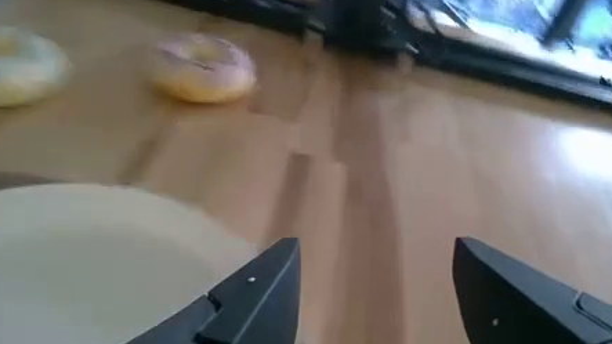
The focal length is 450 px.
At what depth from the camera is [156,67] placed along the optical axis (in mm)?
369

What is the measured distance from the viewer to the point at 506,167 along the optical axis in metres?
0.387

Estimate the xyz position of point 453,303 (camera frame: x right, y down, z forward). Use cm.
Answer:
(8.9, 7.9, 26.1)

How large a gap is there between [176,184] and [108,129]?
0.075 m

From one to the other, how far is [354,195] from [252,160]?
79 millimetres

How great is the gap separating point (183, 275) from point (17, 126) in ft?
0.565

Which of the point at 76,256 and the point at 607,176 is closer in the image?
the point at 76,256

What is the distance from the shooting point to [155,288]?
23.2 cm

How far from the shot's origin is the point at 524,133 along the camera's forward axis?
44.1 centimetres

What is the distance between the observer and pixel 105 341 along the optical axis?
0.680 ft

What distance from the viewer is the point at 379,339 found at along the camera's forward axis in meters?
0.235

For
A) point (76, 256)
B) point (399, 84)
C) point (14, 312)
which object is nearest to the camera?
point (14, 312)

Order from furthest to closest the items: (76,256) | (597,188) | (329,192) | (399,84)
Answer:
(399,84), (597,188), (329,192), (76,256)

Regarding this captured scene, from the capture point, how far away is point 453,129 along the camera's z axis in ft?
1.384

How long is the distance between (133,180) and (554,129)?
0.417 metres

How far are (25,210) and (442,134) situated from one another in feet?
1.063

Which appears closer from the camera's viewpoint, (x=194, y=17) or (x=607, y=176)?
(x=607, y=176)

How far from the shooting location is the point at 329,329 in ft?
0.769

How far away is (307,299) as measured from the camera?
24.7 cm

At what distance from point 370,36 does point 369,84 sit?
0.244ft

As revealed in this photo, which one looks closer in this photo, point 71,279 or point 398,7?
point 71,279

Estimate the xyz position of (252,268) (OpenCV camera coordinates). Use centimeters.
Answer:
(-1.0, 1.9, 8.7)

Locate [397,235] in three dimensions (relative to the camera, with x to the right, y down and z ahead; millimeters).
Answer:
(62, 43, 297)
